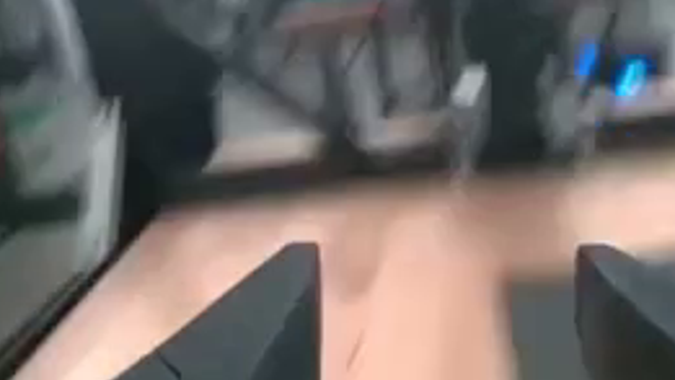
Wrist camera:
Of the pair pixel 368,293 and pixel 117,73, the one farther out is pixel 117,73.
Judging by eye, pixel 122,24 is 76.3 centimeters from the camera.
The photo places pixel 29,355 at a depth of 59.2 centimeters.
